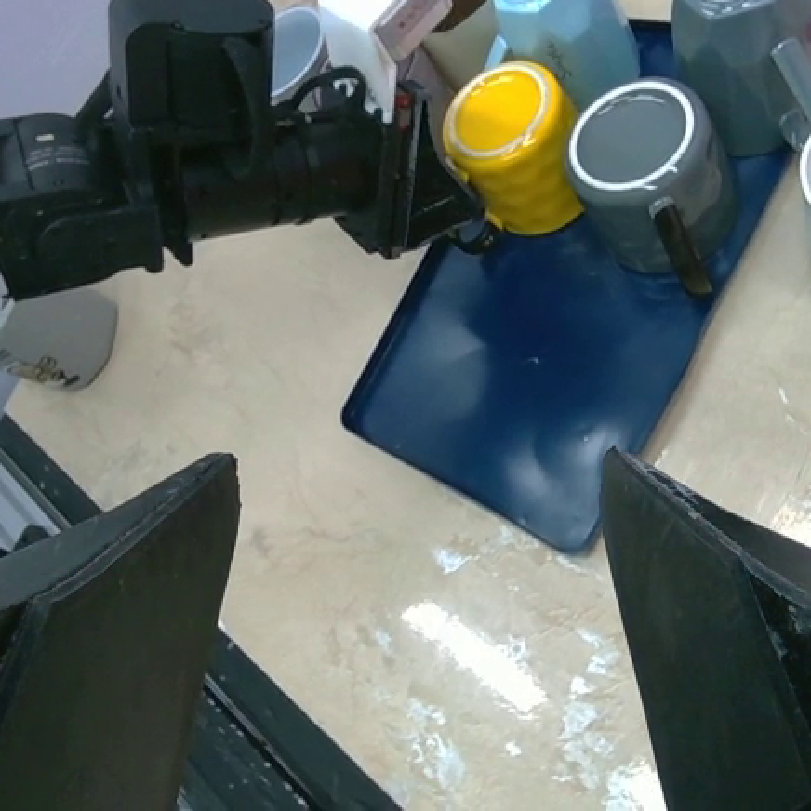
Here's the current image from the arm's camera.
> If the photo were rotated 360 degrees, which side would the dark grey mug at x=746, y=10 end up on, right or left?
right
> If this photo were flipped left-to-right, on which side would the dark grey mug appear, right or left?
left
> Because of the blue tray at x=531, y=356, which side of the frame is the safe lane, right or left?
left
